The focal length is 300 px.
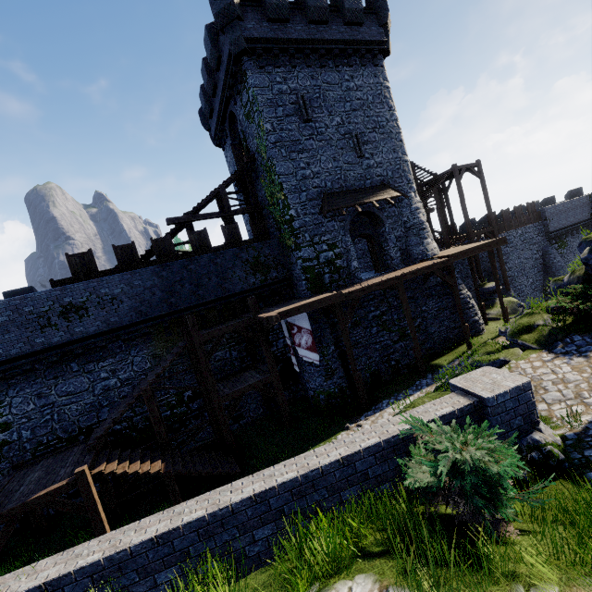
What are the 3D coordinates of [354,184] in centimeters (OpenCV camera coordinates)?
(368, -699, 1856)

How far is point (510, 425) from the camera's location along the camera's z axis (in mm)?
5301

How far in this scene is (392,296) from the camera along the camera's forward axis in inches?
738

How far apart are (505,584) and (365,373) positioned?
14.7 m

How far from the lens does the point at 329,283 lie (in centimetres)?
1772

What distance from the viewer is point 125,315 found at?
1499 centimetres

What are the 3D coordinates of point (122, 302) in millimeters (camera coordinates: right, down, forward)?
(-8775, 351, 14977)

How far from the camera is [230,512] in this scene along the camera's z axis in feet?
15.0

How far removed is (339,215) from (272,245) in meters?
4.52

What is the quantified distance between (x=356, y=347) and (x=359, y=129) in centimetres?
1371

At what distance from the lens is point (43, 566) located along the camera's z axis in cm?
438

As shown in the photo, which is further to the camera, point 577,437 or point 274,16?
point 274,16

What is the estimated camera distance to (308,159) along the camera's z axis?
1748cm

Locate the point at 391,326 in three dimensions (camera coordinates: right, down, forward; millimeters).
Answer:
(5918, 1915, 18297)

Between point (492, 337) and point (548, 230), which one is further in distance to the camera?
point (548, 230)

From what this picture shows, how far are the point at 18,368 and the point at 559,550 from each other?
60.9ft

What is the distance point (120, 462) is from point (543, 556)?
1324 centimetres

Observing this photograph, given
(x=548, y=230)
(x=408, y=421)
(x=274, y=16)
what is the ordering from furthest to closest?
(x=548, y=230)
(x=274, y=16)
(x=408, y=421)

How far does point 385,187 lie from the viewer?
19172 mm

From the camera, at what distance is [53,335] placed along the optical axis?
13.7 m

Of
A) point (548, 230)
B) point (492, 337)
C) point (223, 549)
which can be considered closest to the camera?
point (223, 549)

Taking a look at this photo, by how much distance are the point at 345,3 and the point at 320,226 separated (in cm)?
1329

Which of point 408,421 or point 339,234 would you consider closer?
point 408,421
